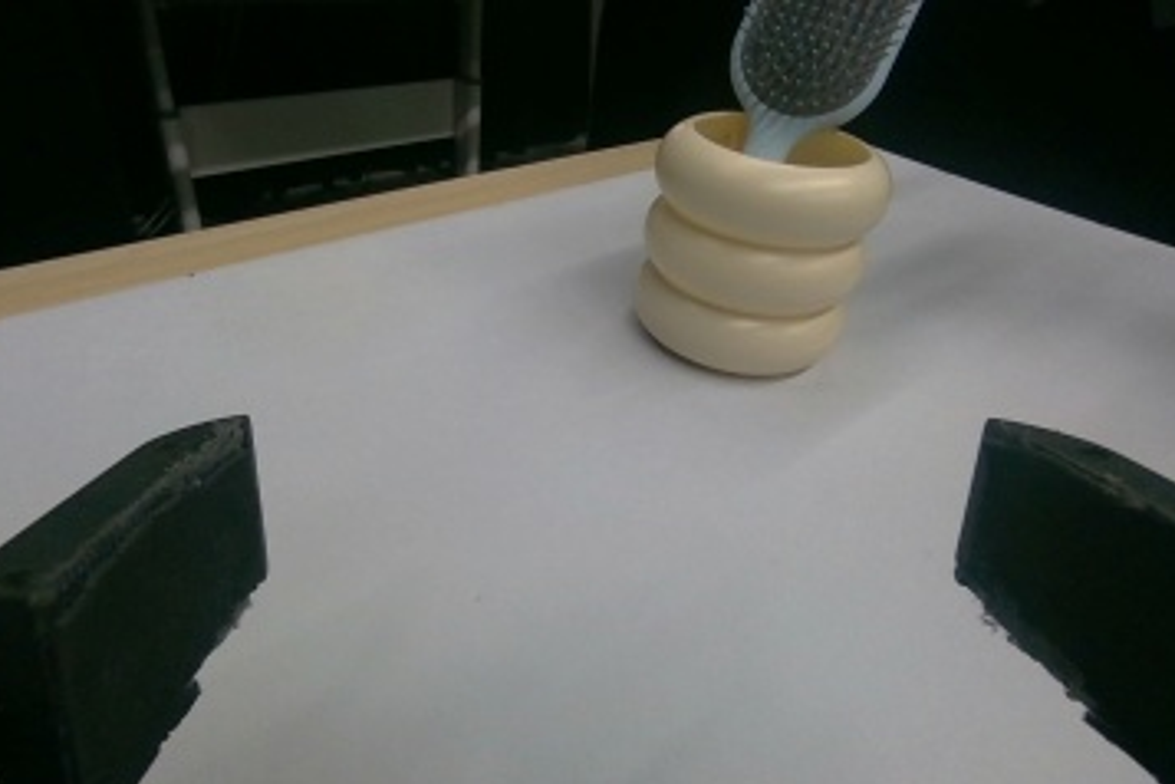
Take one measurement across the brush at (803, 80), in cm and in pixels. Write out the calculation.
Actual size ≈ 6.3 cm
Opposite edges: (732, 80), (883, 80)
Size in pixels = 883 - 732 = 151 px
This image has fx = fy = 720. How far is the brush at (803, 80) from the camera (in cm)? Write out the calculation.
Depth = focal length · actual size / size in pixels = 720 · 6.3 / 151 = 30.0 cm
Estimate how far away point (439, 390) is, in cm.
31.2
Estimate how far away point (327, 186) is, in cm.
207.6
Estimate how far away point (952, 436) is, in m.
0.319
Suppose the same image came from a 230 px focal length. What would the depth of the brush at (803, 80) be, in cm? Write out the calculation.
Depth = focal length · actual size / size in pixels = 230 · 6.3 / 151 = 9.6 cm
